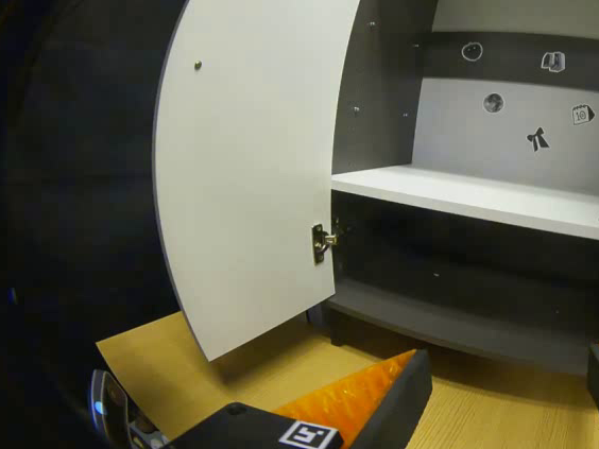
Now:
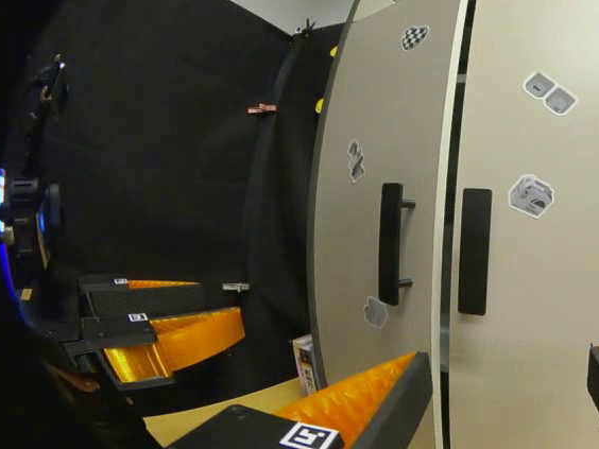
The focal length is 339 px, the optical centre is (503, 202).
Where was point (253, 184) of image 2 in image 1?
hidden
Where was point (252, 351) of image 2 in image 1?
hidden
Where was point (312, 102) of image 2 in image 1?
out of view
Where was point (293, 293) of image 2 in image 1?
hidden
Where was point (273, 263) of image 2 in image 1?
hidden
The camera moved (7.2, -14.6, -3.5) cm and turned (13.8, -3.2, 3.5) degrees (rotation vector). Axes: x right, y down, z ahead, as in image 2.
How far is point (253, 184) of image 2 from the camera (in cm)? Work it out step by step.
Match in image 1: hidden, so can't triangulate
Estimated depth ≈ 90.8 cm
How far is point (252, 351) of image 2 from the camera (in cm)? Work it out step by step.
Match in image 1: hidden, so can't triangulate
Estimated depth ≈ 76.4 cm
